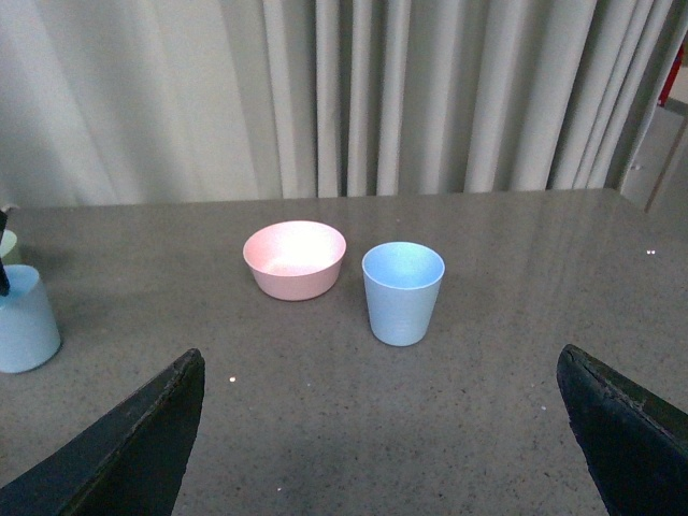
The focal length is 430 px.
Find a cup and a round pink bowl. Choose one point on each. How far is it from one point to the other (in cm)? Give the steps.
Cup: pixel (402, 271), depth ≈ 44.7 cm
Round pink bowl: pixel (292, 257), depth ≈ 56.0 cm
Difference across the image ≈ 12.9 cm
Depth difference = 56.0 - 44.7 = 11.3 cm
Straight-line distance = √(difference across the image² + depth difference²) = √(12.9² + 11.3²) = 17.1 cm
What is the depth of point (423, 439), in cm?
34.2
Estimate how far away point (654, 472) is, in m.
0.07
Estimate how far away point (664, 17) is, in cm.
56.8
